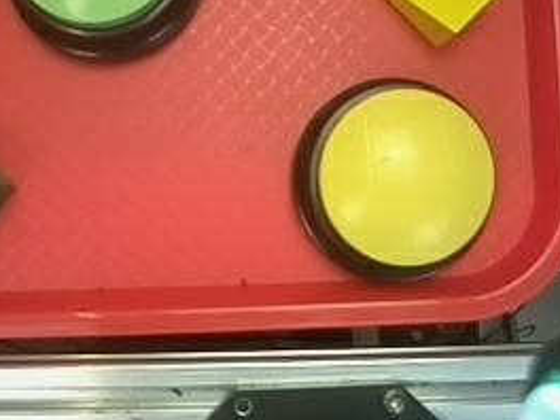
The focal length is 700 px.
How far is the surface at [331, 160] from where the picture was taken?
26.0 cm
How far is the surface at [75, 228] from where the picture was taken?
28.6 cm
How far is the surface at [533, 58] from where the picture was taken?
29.7 cm
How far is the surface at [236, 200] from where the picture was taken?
29.0 cm
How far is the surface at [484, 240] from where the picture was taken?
29.4 cm
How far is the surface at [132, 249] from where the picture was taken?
28.7 cm
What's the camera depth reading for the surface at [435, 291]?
28.7 cm
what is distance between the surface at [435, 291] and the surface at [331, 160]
7.3 cm
